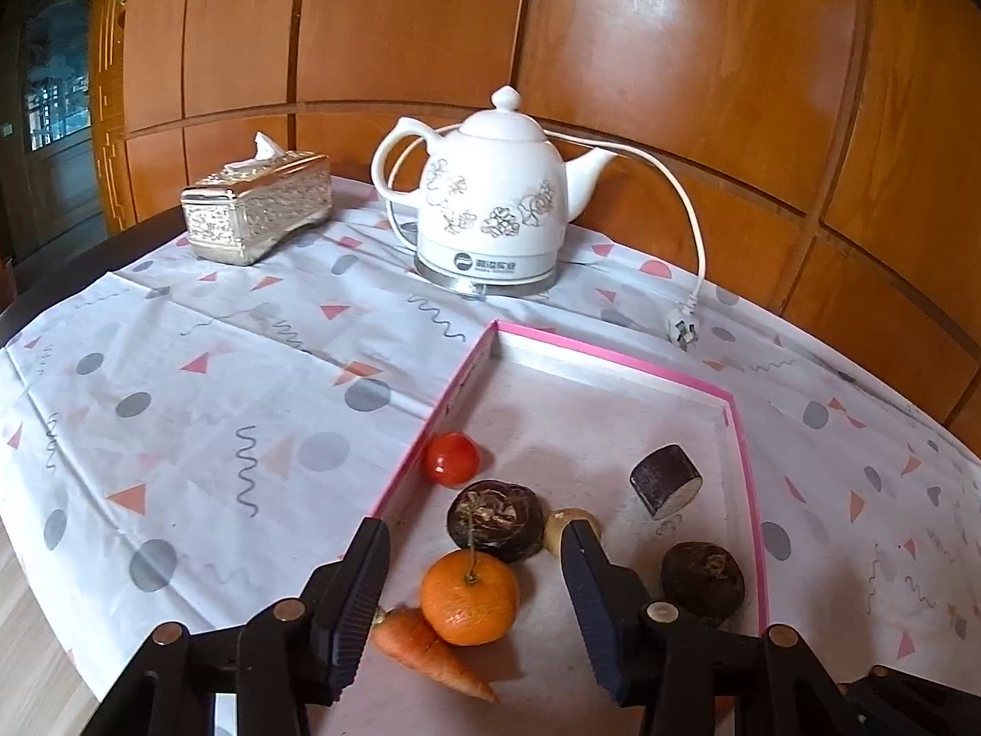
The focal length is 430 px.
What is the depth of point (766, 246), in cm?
38.7
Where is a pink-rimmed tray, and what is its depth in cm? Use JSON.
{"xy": [560, 414], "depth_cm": 27.5}
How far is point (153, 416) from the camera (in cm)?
23.9
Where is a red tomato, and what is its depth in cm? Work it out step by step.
Location: (451, 458)
Endpoints: (423, 458), (480, 458)
Size in pixels = 480 - 423 = 57 px
Real size ~ 2.9 cm
Depth = focal length * real size / size in pixels = 430 * 2.9 / 57 = 21.9 cm
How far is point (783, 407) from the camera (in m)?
0.32
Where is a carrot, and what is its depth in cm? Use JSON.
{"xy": [401, 634], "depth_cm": 14.6}
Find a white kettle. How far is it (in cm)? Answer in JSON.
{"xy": [498, 195], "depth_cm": 32.9}
